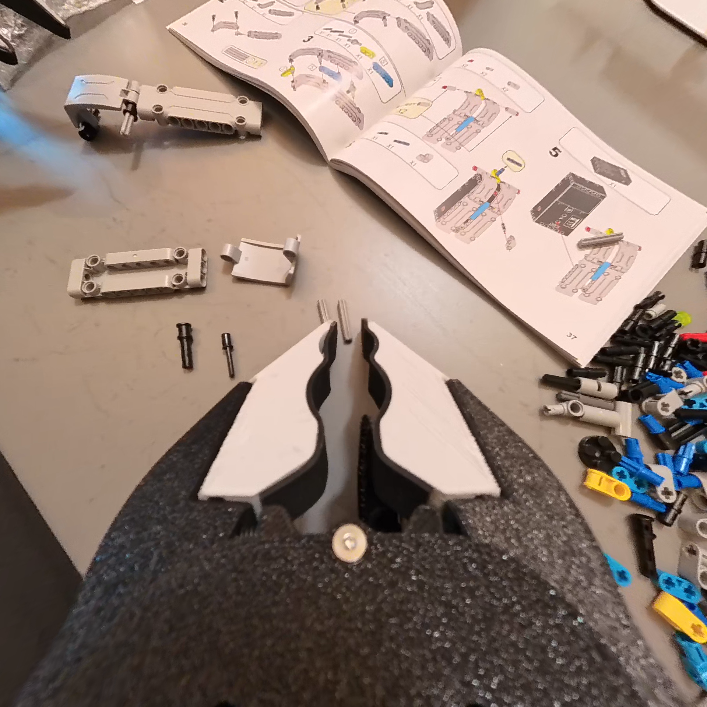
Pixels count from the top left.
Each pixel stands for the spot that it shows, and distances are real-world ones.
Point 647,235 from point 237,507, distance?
0.237 meters
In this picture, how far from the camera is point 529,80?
0.185 meters
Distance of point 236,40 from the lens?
0.207 meters
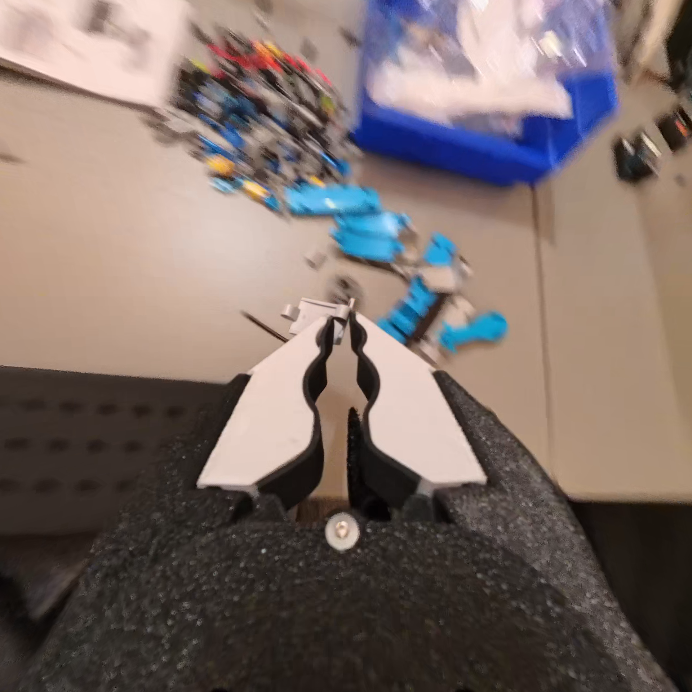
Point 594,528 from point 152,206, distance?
0.813 meters
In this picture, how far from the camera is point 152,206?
0.242 meters
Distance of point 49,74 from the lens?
0.233 meters
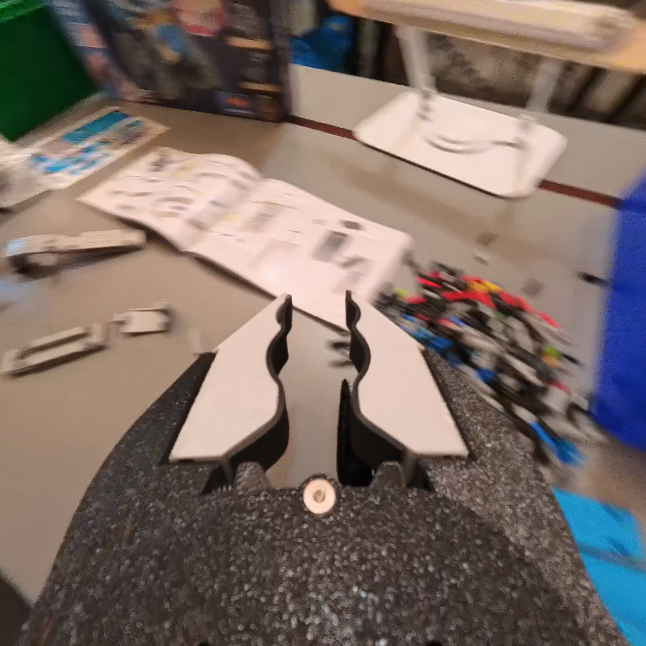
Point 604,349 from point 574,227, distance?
0.143 meters
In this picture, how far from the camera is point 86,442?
0.190 meters
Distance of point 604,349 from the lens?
0.204 meters
